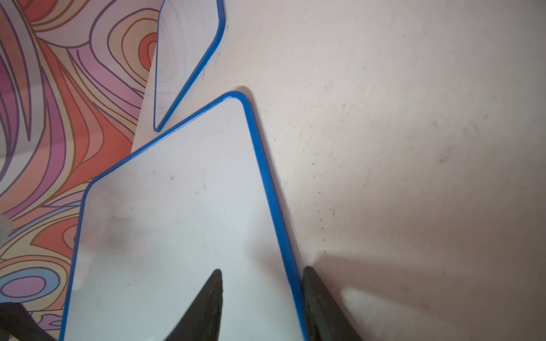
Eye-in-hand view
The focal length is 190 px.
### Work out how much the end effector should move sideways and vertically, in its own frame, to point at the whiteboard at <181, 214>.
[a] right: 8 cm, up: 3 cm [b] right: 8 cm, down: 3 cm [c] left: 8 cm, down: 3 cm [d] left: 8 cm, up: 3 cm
c

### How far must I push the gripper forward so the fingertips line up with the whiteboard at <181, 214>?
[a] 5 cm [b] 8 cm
b

